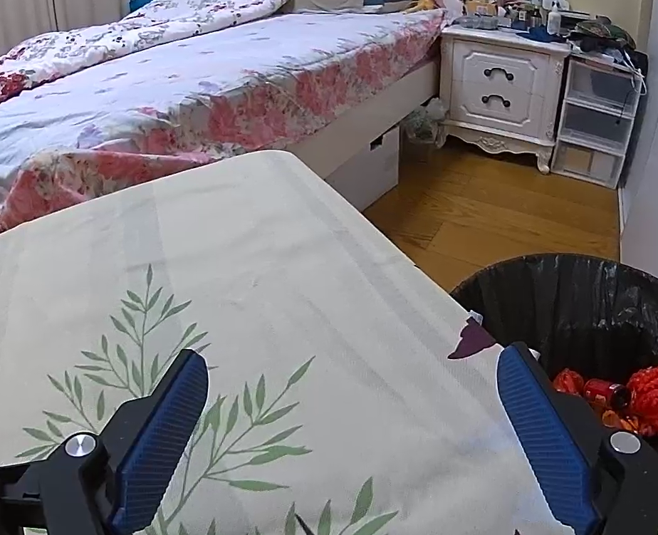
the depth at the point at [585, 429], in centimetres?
7.6 cm.
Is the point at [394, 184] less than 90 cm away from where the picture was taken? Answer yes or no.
No.
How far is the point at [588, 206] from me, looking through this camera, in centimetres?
148.2 cm.
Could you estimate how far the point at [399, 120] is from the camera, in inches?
60.2 in.
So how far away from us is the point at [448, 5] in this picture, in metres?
1.759 m.
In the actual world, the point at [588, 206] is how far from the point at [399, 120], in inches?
32.2 in.
